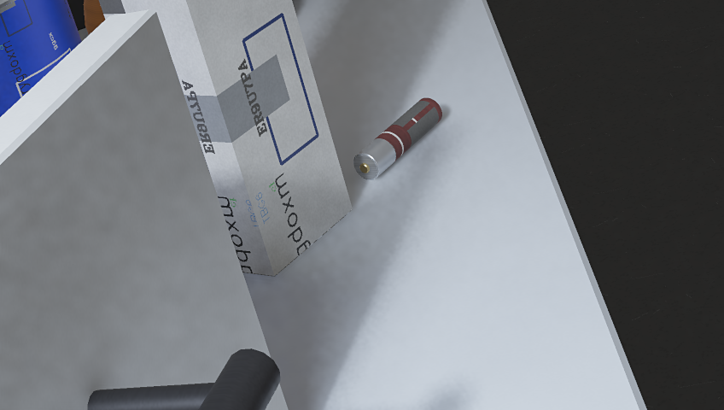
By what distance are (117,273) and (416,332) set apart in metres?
0.136

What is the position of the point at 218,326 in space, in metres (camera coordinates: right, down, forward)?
(-0.033, 0.028, 0.354)

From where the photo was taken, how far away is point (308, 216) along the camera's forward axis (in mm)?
493

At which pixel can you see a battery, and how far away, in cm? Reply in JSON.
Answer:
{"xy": [397, 138], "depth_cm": 53.4}

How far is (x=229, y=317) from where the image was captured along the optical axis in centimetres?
35.9

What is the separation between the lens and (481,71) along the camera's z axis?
593 mm

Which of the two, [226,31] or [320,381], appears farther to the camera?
[226,31]

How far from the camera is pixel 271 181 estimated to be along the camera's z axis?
47.8cm

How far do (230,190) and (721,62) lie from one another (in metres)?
2.240

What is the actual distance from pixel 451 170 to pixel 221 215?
17.2 cm

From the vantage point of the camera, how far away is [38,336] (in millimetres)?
284

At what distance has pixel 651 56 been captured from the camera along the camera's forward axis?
270.6 cm

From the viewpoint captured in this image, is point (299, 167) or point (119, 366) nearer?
point (119, 366)

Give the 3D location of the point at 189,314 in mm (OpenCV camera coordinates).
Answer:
(-38, 24, 341)

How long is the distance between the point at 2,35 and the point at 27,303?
0.592ft

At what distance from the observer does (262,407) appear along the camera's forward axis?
11.36 inches

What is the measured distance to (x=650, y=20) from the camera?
9.394 ft

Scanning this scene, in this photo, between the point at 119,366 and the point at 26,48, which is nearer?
the point at 119,366
